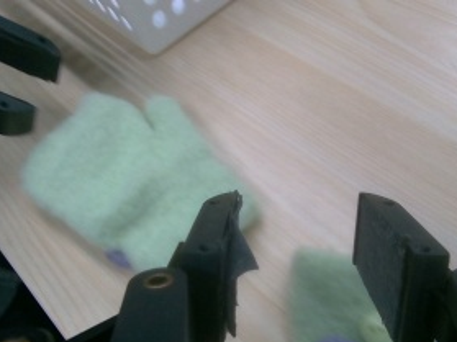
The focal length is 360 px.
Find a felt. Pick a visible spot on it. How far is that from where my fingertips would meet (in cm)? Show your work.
Where the fingertips would meet: pixel (292, 223), depth ≈ 11.2 cm
Felt: pixel (123, 172), depth ≈ 16.6 cm
Forward = object depth - fingertip depth = 16.6 - 11.2 = 5.4 cm
Right of the fingertips ≈ -7.5 cm
Down from the fingertips ≈ -2.0 cm
Total distance = √(forward² + right² + down²) = √(5.4² + (-7.5)² + (-2.0)²) = 9.5 cm
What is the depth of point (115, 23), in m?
0.231
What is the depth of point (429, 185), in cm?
16.9
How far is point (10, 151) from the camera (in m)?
0.209
